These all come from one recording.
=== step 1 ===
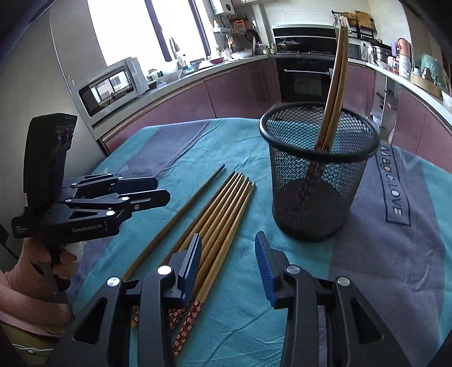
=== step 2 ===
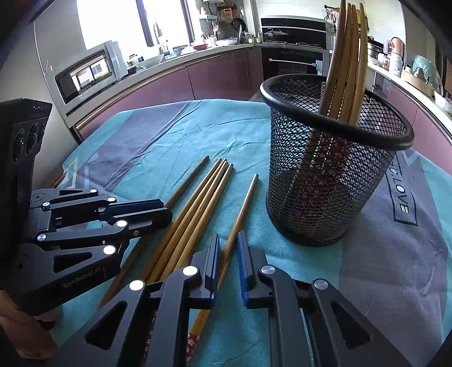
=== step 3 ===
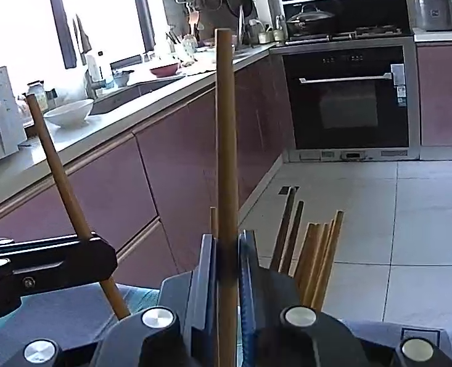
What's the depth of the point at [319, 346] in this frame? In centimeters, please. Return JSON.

{"result_cm": 6.9}

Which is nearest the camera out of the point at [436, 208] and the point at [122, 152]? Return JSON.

{"result": "point at [122, 152]"}

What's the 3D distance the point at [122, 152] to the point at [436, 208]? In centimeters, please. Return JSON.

{"result_cm": 148.5}

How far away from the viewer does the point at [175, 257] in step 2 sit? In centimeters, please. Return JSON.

{"result_cm": 12.2}

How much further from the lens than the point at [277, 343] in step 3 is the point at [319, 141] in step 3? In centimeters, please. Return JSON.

{"result_cm": 230.7}

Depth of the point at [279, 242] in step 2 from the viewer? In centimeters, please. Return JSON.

{"result_cm": 12.4}

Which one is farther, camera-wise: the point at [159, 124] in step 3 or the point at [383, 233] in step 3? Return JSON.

{"result": "point at [383, 233] in step 3"}

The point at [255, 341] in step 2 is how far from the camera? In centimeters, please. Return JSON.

{"result_cm": 8.0}

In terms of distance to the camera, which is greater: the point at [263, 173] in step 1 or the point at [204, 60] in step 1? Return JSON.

{"result": "point at [204, 60] in step 1"}

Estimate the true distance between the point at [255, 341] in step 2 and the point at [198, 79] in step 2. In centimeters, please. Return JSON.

{"result_cm": 121.6}

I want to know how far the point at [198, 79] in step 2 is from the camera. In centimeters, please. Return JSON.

{"result_cm": 92.8}

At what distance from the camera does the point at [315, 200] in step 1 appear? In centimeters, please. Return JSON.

{"result_cm": 11.0}

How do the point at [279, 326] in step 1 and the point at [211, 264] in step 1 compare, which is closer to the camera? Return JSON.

{"result": "point at [279, 326] in step 1"}

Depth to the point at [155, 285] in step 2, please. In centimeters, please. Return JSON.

{"result_cm": 7.2}

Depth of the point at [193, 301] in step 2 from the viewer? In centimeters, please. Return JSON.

{"result_cm": 6.5}

